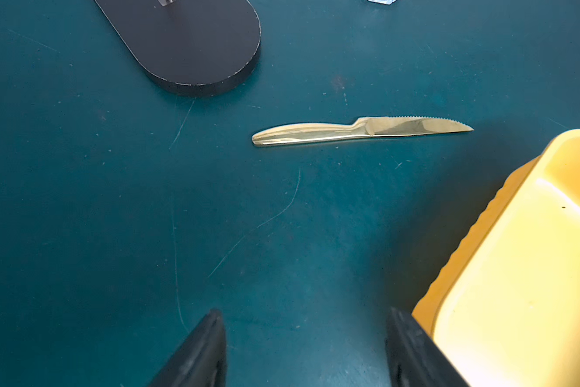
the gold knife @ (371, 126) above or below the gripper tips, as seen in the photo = above
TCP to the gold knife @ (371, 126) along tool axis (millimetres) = 204
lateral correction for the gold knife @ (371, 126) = right
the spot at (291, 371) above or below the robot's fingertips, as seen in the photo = below
